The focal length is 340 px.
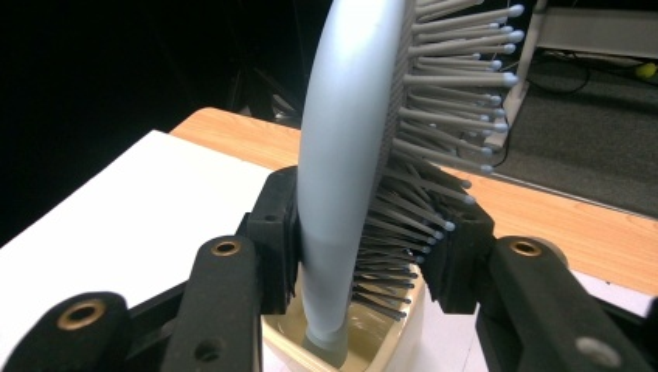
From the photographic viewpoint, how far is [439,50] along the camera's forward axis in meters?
0.082

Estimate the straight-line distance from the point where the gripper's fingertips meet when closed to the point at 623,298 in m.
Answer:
0.272

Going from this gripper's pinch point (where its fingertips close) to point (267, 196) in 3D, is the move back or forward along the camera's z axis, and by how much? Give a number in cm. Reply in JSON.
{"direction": "back", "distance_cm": 2.4}

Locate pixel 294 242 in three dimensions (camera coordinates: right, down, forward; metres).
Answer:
(-0.008, 0.014, 0.084)

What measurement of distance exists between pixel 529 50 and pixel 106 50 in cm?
148.8

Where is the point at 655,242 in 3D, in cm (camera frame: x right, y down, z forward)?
(29.3, 5.0, 29.9)

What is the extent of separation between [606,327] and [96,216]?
498 millimetres

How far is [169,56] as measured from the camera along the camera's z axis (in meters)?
1.259

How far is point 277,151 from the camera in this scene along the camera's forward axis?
0.481 m

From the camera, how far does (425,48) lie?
0.081 m

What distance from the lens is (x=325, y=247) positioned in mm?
79

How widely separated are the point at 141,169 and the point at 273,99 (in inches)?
44.72

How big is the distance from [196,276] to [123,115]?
1308mm

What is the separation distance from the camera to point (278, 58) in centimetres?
143.3

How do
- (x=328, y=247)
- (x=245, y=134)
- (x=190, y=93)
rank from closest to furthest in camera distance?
1. (x=328, y=247)
2. (x=245, y=134)
3. (x=190, y=93)

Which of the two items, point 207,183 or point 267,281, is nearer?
point 267,281

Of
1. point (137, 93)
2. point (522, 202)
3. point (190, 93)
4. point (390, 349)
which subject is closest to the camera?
point (390, 349)

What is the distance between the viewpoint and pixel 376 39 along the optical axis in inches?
2.36

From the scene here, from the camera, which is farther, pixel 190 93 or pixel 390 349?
pixel 190 93

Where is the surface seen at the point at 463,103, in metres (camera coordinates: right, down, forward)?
(0.035, -0.022, 0.086)

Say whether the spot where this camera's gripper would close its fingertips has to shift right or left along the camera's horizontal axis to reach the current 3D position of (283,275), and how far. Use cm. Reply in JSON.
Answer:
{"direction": "left", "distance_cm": 1.9}

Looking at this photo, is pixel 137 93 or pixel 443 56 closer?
pixel 443 56

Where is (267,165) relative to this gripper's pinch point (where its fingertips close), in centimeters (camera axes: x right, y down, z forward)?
(-9.1, -3.9, 35.2)

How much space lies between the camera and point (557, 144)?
1.257m

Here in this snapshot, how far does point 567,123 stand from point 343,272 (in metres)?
1.590

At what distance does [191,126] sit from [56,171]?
0.737 metres

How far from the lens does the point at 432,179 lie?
9.0cm
